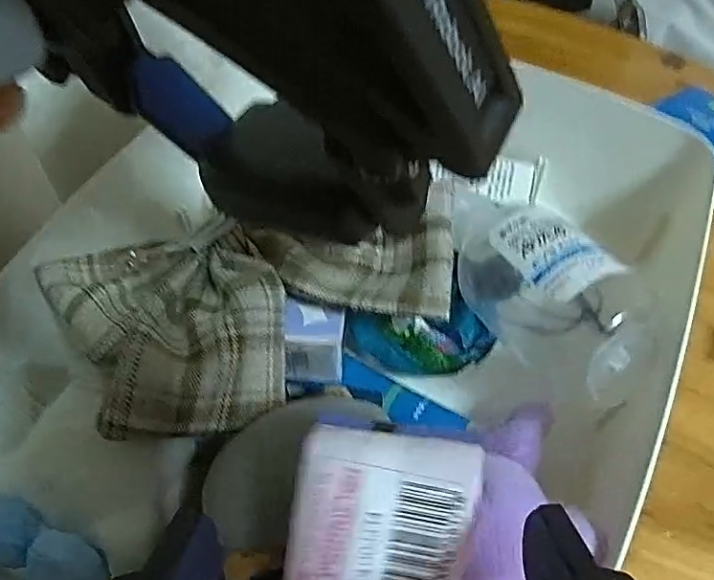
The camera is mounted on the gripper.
What depth would a depth sensor at the camera report for the spot at (691, 540)?
8.1 inches.
Between the spot at (691, 218) and the spot at (115, 346), what's the distance?
9.5 inches.
Give me the depth of the spot at (234, 294).
8.0 inches.
Which one is more in the foreground, the spot at (691, 218) or the spot at (115, 346)?
The spot at (115, 346).
Need depth of the spot at (31, 325) from the camera.
8.3 inches.
depth of the spot at (452, 360)
9.6 inches.
